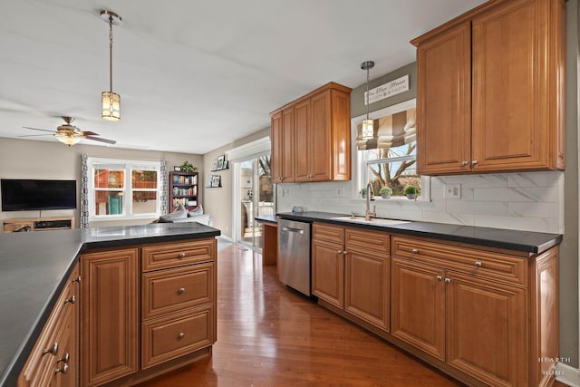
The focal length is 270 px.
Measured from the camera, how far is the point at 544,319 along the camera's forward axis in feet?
5.13

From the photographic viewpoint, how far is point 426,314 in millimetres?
1927

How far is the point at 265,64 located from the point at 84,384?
2786mm

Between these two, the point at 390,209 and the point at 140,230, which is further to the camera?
the point at 390,209

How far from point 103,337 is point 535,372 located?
94.6 inches

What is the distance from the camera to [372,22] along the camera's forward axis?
207cm

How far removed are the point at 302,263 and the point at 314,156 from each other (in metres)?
1.31

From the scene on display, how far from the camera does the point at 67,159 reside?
21.9 feet

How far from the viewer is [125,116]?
4.45 meters

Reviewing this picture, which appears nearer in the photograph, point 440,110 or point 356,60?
point 440,110

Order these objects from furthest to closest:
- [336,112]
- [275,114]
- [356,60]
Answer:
[275,114]
[336,112]
[356,60]

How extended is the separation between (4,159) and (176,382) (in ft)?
23.6

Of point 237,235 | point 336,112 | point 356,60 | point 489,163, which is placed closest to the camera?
point 489,163

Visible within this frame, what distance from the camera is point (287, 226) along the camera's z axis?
3326 mm

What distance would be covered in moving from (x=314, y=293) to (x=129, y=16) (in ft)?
9.61

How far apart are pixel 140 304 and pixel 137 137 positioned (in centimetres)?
531

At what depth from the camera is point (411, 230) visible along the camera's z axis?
79.0 inches

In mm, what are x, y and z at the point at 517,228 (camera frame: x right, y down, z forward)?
(1655, 257, 1993)

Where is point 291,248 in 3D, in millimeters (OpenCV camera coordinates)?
(16, 666, 3307)

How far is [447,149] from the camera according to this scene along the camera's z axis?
209 cm

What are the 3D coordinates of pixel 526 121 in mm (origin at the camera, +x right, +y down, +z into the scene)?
(1471, -446, 1710)

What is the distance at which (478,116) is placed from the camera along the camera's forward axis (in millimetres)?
1910

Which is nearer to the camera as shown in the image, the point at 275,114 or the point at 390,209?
the point at 390,209
